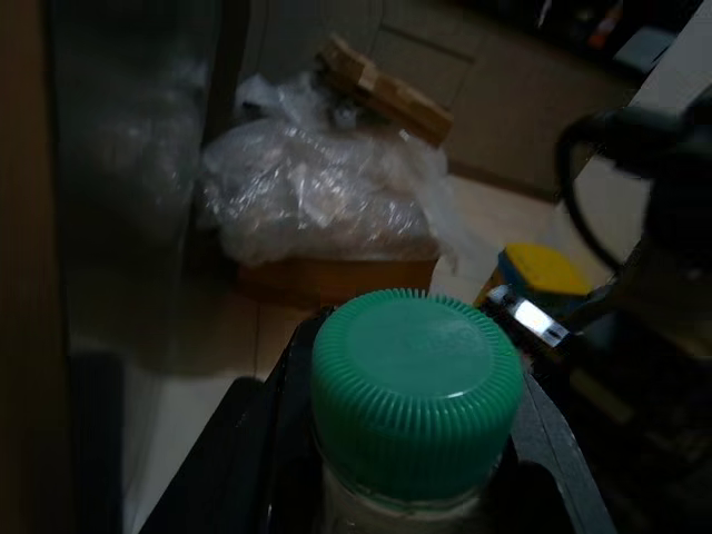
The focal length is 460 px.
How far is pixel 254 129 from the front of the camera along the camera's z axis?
93.5cm

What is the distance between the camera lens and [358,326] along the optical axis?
0.07 m

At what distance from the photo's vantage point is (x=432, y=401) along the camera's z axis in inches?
2.35

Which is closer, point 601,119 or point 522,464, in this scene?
point 522,464

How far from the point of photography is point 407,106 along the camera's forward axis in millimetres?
1019

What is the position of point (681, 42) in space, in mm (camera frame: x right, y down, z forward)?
(845, -593, 1200)

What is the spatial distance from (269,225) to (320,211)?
110mm

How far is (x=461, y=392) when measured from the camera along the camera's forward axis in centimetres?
6.2

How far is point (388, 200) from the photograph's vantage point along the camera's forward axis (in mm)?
1014

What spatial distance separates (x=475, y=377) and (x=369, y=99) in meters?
1.00

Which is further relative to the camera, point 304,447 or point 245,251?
point 245,251

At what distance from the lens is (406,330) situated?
0.07 meters

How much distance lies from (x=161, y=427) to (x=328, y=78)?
30.75 inches

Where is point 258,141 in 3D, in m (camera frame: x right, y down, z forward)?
(-0.215, -0.252, 0.917)

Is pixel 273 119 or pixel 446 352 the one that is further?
pixel 273 119

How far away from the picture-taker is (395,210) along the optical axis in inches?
39.95

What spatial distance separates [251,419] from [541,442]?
0.04 m
